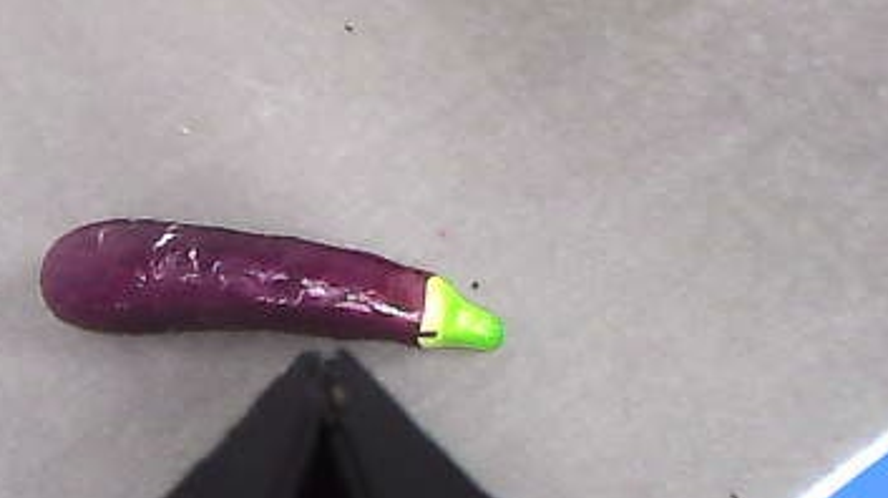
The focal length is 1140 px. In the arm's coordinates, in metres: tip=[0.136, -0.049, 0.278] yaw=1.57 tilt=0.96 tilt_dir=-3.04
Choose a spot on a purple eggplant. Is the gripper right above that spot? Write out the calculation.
Purple eggplant: pixel (255, 280)
Spot straight below the gripper: below the image
Offset right in the image: about -0.059 m
Offset up in the image: about 0.144 m
Image right, in the arm's axes = (cos(yaw), sin(yaw)) = (cos(1.57), sin(1.57)) = (0.001, 1.000)
Image up, in the arm's axes = (-sin(yaw), cos(yaw)) = (-1.000, 0.001)
Move = offset right * image right + offset up * image up = -0.059 * (0.001, 1.000) + 0.144 * (-1.000, 0.001) = (-0.144, -0.059) m
New position = tip + move = (0.136, -0.049) + (-0.144, -0.059) = (-0.008, -0.108) m
Distance to move = sqrt((-0.144)^2 + (-0.059)^2) = 0.156 m
Lined up (within 0.02 m)? 0.156 >= 0.02, so no
